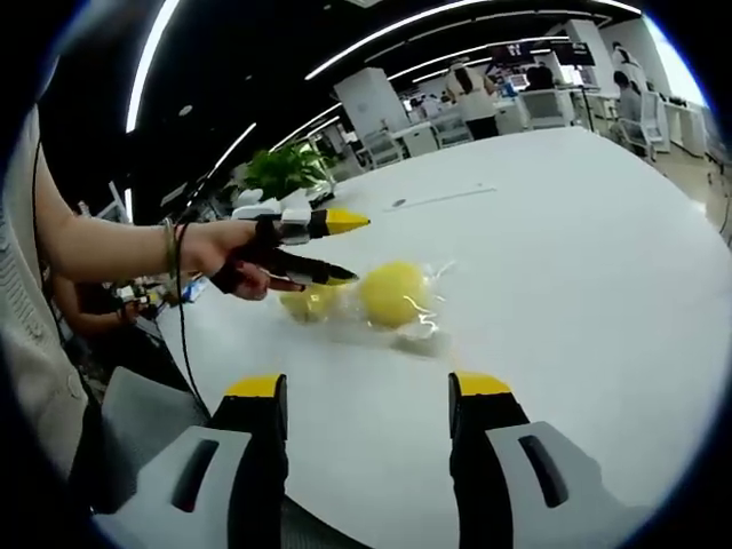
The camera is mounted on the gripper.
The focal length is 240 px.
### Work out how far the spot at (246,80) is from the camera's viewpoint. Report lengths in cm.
247.5 centimetres

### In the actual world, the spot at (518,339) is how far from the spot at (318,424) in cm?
20.7 centimetres

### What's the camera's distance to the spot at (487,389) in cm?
8.2 centimetres

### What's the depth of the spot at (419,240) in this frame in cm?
40.1 centimetres

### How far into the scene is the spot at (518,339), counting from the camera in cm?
18.1 centimetres

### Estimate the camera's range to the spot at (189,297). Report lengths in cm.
87.7 centimetres

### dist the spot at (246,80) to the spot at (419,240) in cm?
401.3 centimetres

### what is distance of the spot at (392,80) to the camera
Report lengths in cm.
463.5 centimetres

